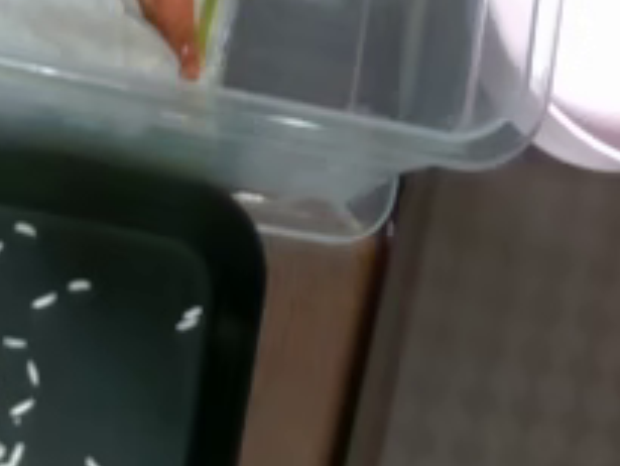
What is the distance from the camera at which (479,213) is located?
0.34 meters

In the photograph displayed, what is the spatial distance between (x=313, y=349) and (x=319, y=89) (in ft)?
0.28

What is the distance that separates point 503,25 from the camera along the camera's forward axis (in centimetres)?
24.1

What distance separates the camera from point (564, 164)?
345 mm

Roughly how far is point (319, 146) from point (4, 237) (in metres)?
0.12

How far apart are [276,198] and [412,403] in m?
0.08

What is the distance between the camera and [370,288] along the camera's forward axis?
0.32 metres

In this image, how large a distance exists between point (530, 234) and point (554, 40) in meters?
0.12

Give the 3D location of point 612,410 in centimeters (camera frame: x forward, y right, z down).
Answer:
(33.3, 10.4, 6.1)

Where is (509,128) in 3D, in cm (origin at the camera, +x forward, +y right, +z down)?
(22.4, 4.5, -2.3)

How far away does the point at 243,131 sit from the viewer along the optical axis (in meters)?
0.23

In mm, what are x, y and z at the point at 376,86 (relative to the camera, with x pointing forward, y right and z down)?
(327, 22, -47)

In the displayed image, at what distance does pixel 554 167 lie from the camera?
34.4 centimetres

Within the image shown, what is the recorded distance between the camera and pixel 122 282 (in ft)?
0.99

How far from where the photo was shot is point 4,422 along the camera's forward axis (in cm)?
28.8

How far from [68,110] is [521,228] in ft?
0.54

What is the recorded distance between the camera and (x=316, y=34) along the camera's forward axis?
329 mm

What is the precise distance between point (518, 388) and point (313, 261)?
8.2 cm
